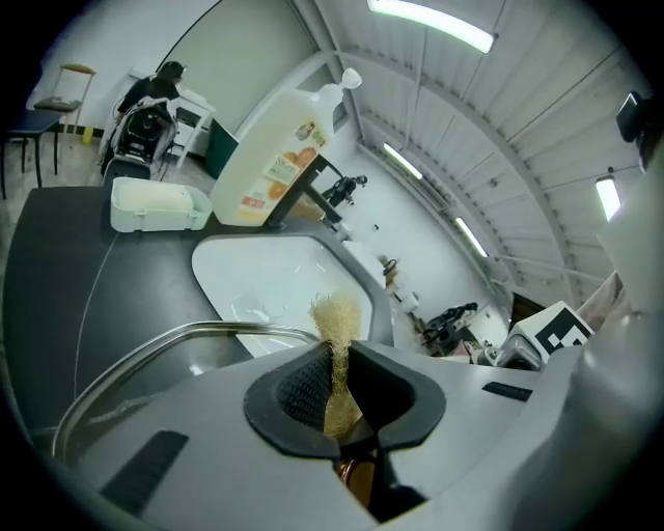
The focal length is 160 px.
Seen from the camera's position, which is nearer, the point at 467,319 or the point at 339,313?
the point at 339,313

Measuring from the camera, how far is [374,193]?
4.448 meters

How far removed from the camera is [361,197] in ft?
14.961

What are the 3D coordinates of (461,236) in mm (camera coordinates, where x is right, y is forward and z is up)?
(3474, 3735, 797)

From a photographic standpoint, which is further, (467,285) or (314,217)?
(467,285)

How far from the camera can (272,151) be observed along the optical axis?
172mm

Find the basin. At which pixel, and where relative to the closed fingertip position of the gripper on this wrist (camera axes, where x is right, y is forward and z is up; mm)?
(271, 279), offset (-110, 121, 31)

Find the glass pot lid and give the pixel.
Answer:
(175, 368)

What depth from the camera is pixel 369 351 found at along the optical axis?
0.087 meters

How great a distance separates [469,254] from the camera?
12.201ft

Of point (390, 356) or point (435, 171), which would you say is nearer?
point (390, 356)

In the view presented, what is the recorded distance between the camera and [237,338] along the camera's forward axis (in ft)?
0.401

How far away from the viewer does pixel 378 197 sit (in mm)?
4432

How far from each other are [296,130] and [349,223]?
4.699 m

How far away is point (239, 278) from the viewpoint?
0.181 meters

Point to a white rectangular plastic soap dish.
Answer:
(158, 204)

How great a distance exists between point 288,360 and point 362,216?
4844 millimetres

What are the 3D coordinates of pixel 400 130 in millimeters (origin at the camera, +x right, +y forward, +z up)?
(1400, 2705, 2994)

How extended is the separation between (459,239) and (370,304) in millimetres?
4739

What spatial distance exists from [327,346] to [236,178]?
24.1 centimetres
